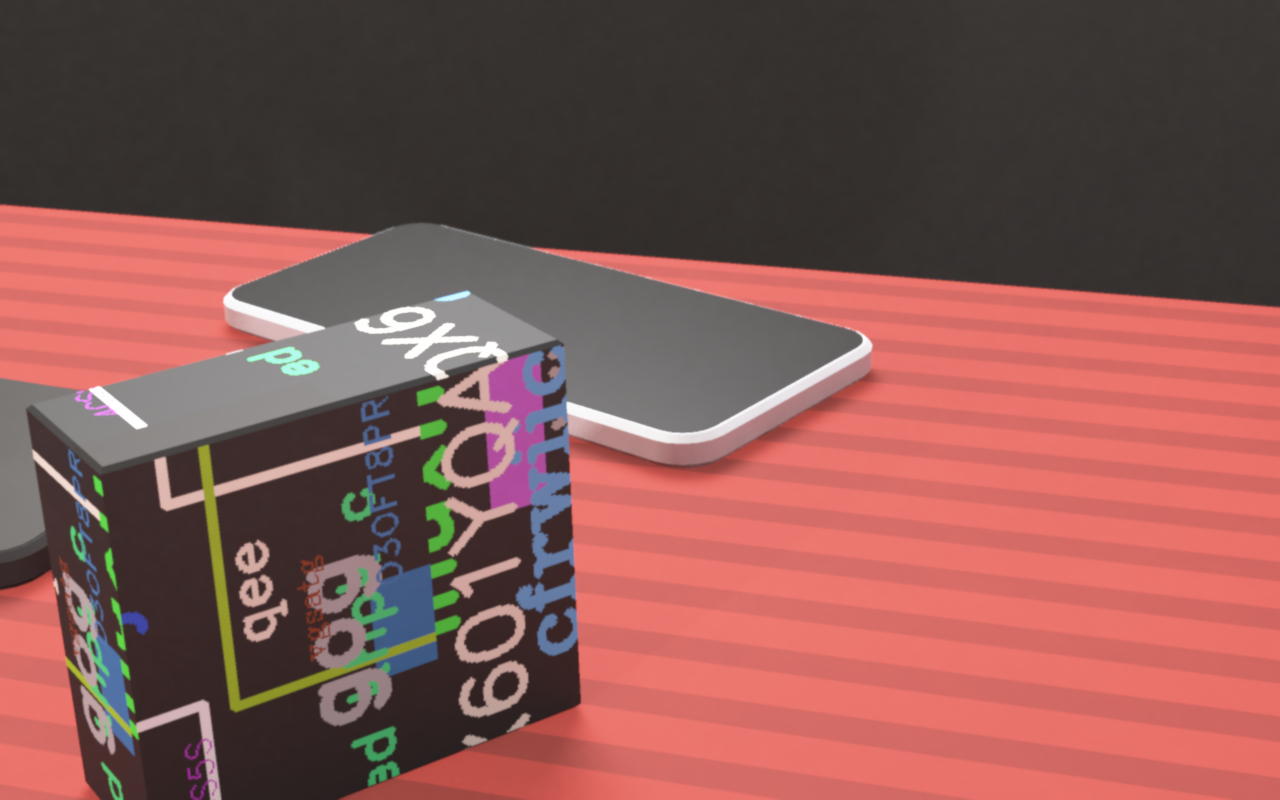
Seen from the camera, the phone seen at (613, 328) lies at a depth of 50.6 cm.
Seen from the camera, the spot at pixel (266, 531) lies at a depth of 31.6 cm.
Seen from the camera, the box seen at (314, 556) lies at a depth of 32.3 cm.
